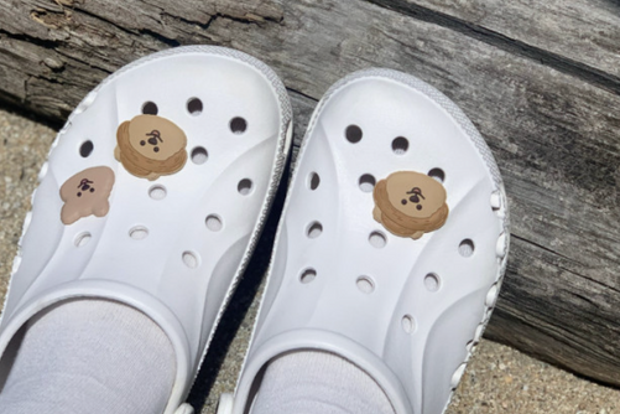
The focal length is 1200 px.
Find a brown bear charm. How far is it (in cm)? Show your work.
Location: (410, 203)
Edge pixels: (373, 197), (447, 210)
Apparent size = √((447 − 373)² + (210 − 197)²) = 75 px
Real size ≈ 3.7 cm
Distance = focal length × real size ÷ apparent size = 1200 × 3.7 ÷ 75 = 59.2 cm
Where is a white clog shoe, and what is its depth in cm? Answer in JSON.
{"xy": [375, 270], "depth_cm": 58.2}
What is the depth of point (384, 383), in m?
0.54
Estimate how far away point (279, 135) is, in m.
0.60
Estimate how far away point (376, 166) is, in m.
0.60
